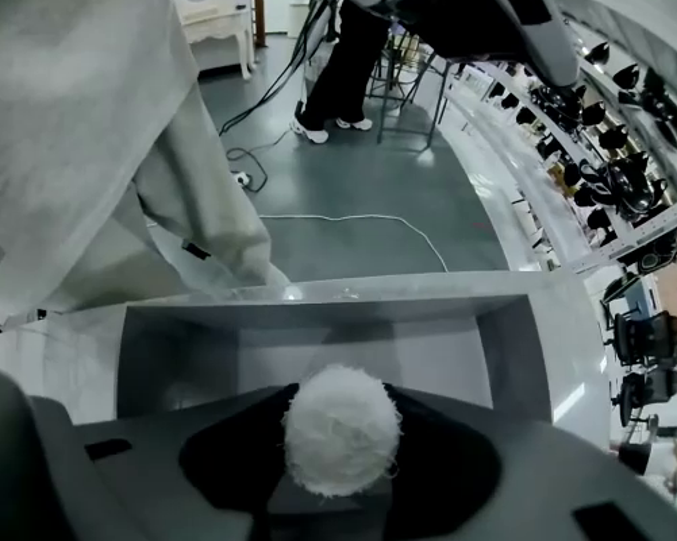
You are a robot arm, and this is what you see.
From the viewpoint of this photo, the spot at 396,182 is 124.5cm away.
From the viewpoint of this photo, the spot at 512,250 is 133.7cm away.
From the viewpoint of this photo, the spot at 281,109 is 150.4cm away.
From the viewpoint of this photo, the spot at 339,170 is 123.9cm away.
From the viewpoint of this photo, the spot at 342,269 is 98.9cm away.
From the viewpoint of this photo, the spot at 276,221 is 105.4cm away.
